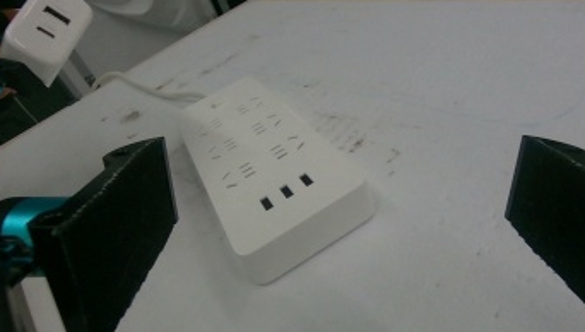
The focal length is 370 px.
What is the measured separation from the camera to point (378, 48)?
0.396m

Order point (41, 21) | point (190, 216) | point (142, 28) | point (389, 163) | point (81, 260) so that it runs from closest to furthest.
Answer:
point (81, 260), point (41, 21), point (389, 163), point (190, 216), point (142, 28)

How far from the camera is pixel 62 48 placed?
0.210 metres

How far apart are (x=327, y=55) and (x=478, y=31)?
0.518ft

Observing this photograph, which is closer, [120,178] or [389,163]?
[120,178]

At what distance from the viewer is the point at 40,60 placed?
204 millimetres

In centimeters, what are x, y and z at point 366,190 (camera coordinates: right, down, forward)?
(4.4, 1.4, 21.4)

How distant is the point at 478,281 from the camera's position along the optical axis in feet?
0.581

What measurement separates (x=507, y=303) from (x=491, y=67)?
0.214 metres

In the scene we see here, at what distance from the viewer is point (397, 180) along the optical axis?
245 millimetres

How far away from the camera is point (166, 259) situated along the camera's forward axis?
0.261 m

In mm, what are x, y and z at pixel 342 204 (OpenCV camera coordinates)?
(29, 22, 211)

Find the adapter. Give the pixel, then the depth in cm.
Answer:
[47,26], 20.7 cm

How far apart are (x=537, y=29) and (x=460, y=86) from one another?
0.105 meters

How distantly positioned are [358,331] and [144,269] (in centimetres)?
13.0

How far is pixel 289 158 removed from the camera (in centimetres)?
25.1

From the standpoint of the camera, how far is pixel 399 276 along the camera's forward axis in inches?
7.60

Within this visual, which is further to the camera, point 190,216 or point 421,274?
point 190,216

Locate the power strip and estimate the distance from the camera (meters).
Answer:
(279,177), 0.240 meters
